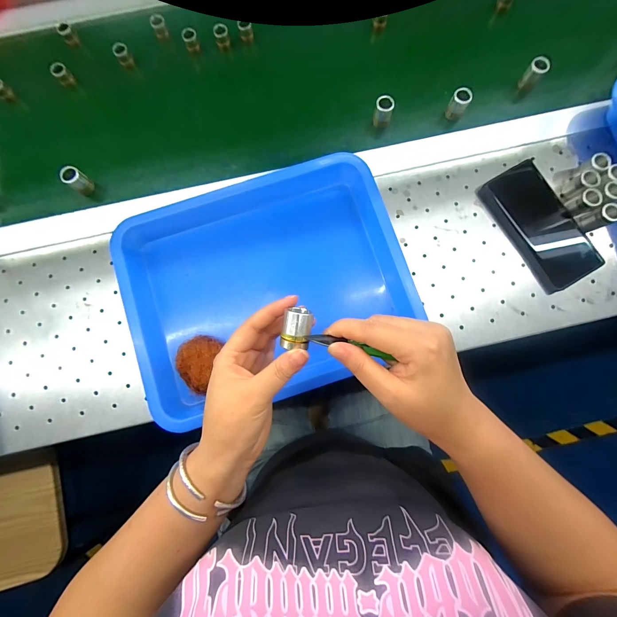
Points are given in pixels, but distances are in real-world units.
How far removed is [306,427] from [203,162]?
1.532 ft

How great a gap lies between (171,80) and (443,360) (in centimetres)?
52.1

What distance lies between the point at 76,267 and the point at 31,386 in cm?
15.3

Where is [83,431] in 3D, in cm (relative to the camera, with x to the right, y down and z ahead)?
(-26.8, 14.8, 35.3)

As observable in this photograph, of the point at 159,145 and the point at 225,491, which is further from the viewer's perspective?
the point at 159,145

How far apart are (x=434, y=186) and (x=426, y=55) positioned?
0.227 meters

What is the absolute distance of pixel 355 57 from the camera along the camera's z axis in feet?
1.500

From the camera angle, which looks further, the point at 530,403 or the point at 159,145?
the point at 530,403

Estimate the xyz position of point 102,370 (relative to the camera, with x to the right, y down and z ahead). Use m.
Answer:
(-0.251, 0.076, 0.361)

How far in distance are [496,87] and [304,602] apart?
620 millimetres

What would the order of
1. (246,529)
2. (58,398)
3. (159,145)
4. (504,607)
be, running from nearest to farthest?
(504,607), (246,529), (58,398), (159,145)

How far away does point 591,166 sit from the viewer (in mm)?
370

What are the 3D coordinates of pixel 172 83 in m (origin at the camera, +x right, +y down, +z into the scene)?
(-0.197, -0.326, 0.429)

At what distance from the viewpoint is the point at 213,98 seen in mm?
428

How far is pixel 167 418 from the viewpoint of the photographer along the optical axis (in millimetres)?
326

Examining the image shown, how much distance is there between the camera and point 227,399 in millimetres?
221

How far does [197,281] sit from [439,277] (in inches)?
12.42

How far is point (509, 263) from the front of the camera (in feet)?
1.236

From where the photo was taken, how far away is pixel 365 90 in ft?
1.426

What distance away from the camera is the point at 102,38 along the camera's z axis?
17.23 inches

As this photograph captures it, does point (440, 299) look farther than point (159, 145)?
No

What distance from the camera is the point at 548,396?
983 mm

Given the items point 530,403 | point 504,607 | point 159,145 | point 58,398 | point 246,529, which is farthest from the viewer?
point 530,403
